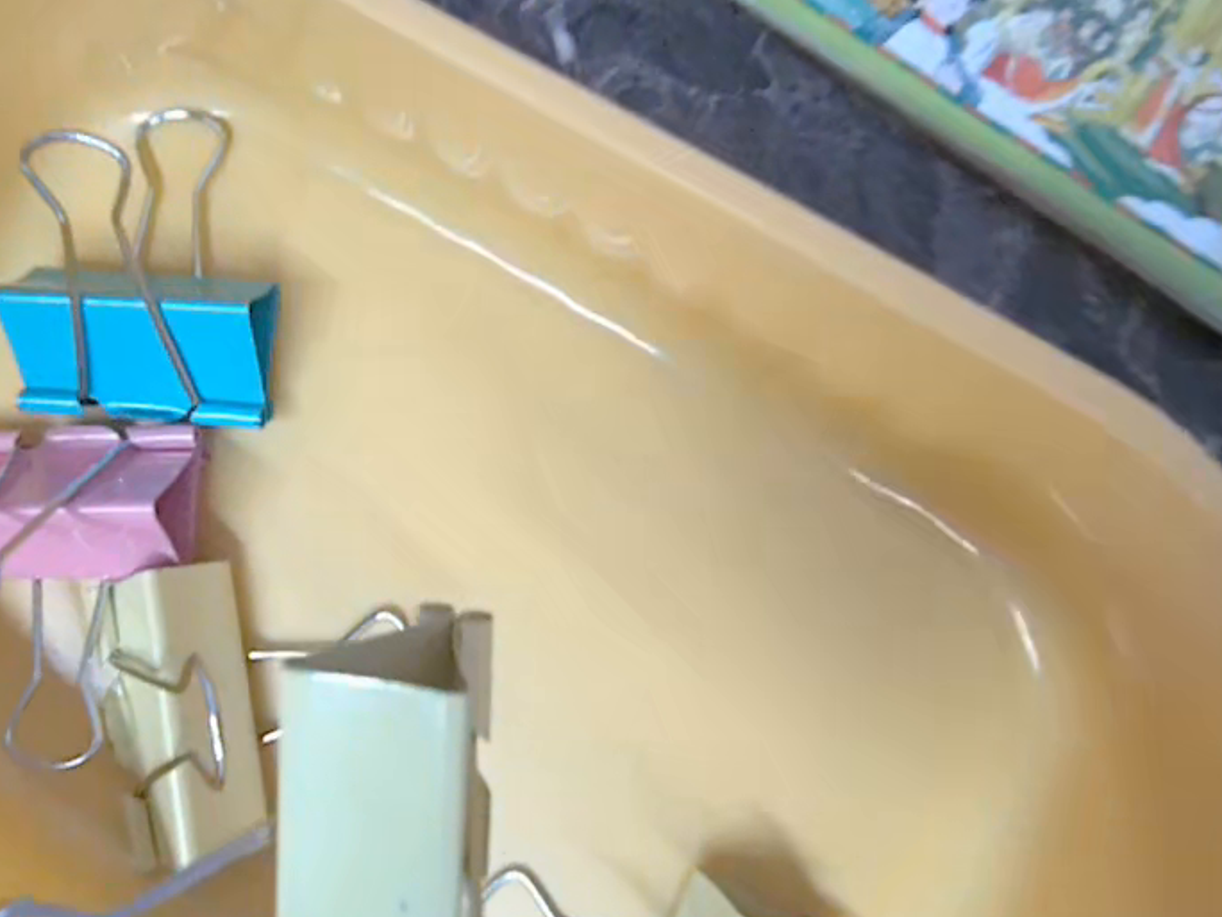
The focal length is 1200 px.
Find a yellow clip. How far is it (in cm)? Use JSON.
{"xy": [174, 662], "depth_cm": 21.7}
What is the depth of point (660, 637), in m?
0.225
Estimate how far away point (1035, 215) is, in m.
0.226
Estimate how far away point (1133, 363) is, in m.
0.221
